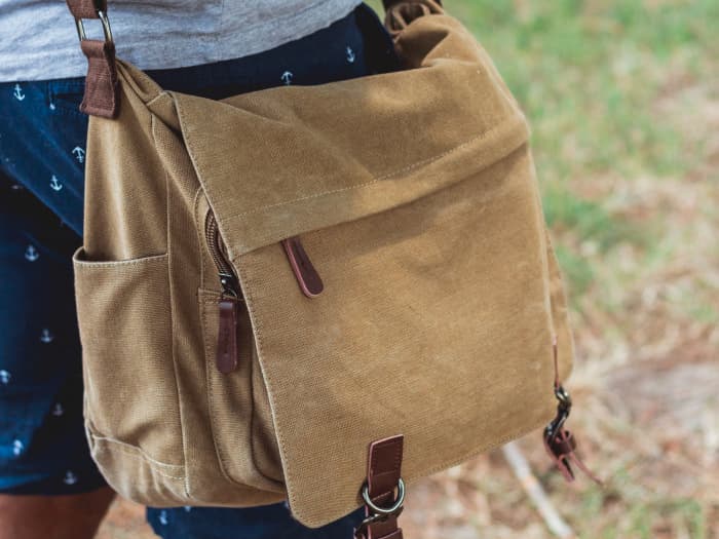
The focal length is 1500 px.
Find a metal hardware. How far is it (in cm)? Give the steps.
Position in the image: (560, 413)
Edges: (549, 441), (566, 390)
Apparent span = √((566 - 549)² + (441 - 390)²) = 54 px
Actual span ≈ 4.5 cm
Distance = focal length · actual span / apparent span = 1500 · 4.5 / 54 = 125.0 cm
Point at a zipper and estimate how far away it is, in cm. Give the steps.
Position in the image: (225, 300)
Edges: (211, 212), (231, 370)
Apparent span = √((231 - 211)² + (370 - 212)²) = 159 px
Actual span ≈ 11.3 cm
Distance = focal length · actual span / apparent span = 1500 · 11.3 / 159 = 106.6 cm
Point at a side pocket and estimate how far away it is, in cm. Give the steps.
Position in the image: (128, 356)
Edges: (114, 262), (147, 461)
Apparent span = √((147 - 114)² + (461 - 262)²) = 202 px
Actual span ≈ 14.6 cm
Distance = focal length · actual span / apparent span = 1500 · 14.6 / 202 = 108.4 cm
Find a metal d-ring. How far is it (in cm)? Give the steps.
Position in the image: (385, 509)
Edges: (365, 502), (404, 499)
Apparent span = √((404 - 365)² + (502 - 499)²) = 39 px
Actual span ≈ 2.9 cm
Distance = focal length · actual span / apparent span = 1500 · 2.9 / 39 = 111.5 cm
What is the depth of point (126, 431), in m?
1.11
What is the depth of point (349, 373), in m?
1.08
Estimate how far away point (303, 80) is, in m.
1.11
